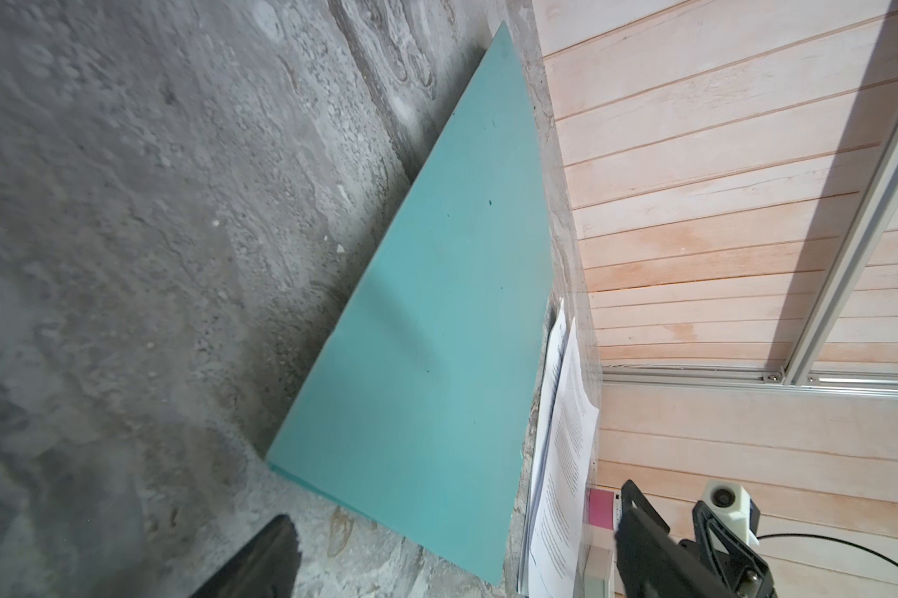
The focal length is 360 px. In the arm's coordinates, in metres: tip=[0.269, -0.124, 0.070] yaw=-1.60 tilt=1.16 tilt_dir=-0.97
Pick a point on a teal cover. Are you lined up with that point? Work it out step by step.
Teal cover: at (400, 434)
Where the gripper would land, going straight down: (316, 500)
Offset right in the image ~ 0.041 m
Offset up in the image ~ 0.014 m
Image right, in the arm's axes = (cos(yaw), sin(yaw)) = (cos(-1.60), sin(-1.60)) = (-0.029, -1.000)
Image up, in the arm's axes = (-sin(yaw), cos(yaw)) = (1.000, -0.029)
Move = offset right * image right + offset up * image up = 0.041 * (-0.029, -1.000) + 0.014 * (1.000, -0.029) = (0.013, -0.041) m
Goal = tip + move = (0.269, -0.124) + (0.013, -0.041) = (0.282, -0.165) m
Length of the move = sqrt(0.013**2 + (-0.041)**2) = 0.043 m
Lined up (within 0.02 m)? 0.043 >= 0.02, so no
